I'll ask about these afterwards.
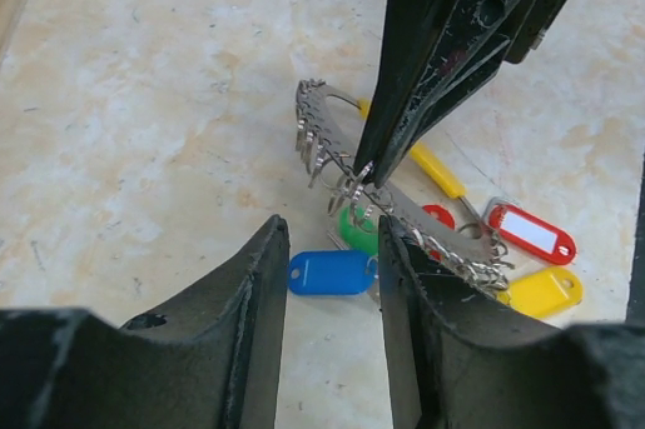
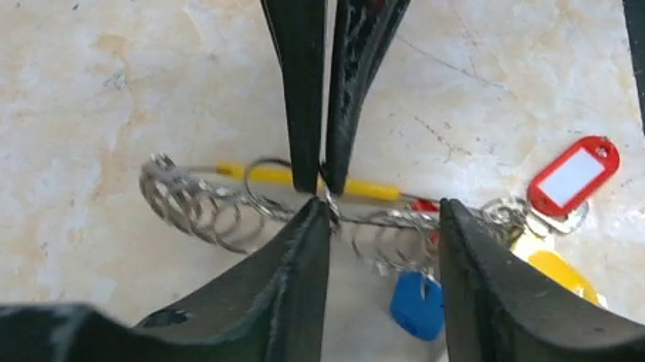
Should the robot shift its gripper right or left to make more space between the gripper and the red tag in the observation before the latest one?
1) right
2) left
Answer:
2) left
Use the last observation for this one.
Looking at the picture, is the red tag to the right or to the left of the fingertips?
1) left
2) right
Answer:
2) right
